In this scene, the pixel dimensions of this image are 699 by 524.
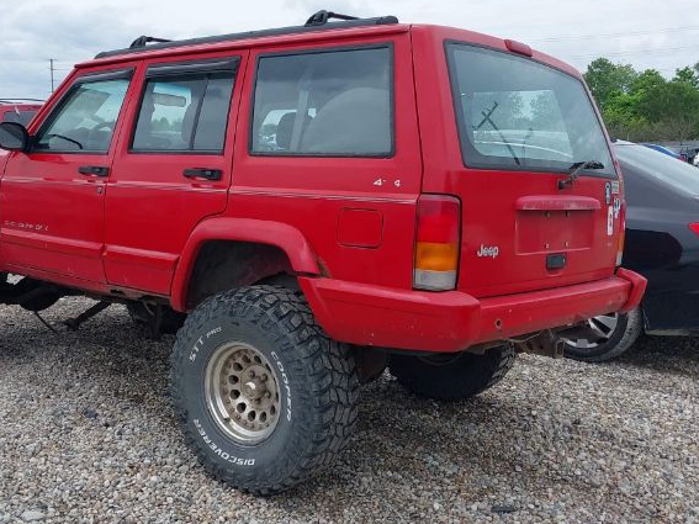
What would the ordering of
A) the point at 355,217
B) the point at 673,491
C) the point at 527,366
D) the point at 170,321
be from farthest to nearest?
the point at 527,366 > the point at 170,321 > the point at 673,491 > the point at 355,217

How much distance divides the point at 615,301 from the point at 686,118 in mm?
84681

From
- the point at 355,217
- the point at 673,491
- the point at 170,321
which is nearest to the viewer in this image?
the point at 355,217

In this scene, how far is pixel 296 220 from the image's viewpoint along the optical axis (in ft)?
10.3

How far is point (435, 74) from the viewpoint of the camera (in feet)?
9.74

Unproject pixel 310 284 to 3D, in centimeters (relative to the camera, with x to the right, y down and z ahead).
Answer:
(-15, 9, 306)

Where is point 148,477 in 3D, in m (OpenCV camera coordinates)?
(-0.89, 0.95, 3.43)

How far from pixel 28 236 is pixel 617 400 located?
3502 mm

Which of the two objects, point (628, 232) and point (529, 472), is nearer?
point (529, 472)

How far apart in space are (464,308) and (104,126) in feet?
7.62

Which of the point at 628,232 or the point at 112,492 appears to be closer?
the point at 112,492

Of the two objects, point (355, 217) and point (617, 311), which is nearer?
point (355, 217)

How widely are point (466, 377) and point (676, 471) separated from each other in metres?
1.07

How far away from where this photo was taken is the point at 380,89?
3.09m

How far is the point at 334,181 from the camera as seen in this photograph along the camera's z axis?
304 cm

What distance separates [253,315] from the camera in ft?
10.5

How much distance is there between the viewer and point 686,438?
4.22 meters

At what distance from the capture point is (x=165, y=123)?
12.5 ft

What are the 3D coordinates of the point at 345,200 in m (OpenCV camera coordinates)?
(-0.02, -0.23, 2.99)

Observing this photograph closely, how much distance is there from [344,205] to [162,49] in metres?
1.59

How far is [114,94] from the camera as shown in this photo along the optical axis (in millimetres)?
4131

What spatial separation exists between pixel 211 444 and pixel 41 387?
1597 mm

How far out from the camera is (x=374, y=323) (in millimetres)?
2930
